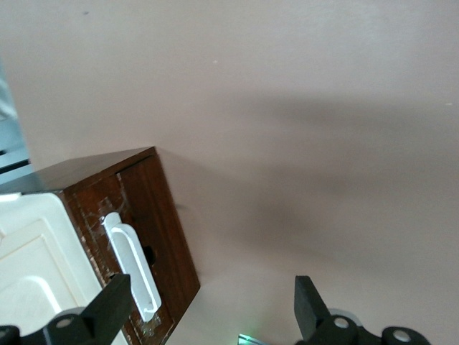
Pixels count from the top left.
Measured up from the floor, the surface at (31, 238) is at 26.6cm.
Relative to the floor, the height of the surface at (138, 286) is 17.3cm.
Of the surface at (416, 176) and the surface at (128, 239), the surface at (416, 176) is lower.
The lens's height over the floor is 43.6cm.
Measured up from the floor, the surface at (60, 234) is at 23.4cm.
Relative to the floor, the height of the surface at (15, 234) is 27.8cm.
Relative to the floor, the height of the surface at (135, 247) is 16.5cm.
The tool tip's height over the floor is 32.3cm.
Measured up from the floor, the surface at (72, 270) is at 24.1cm.
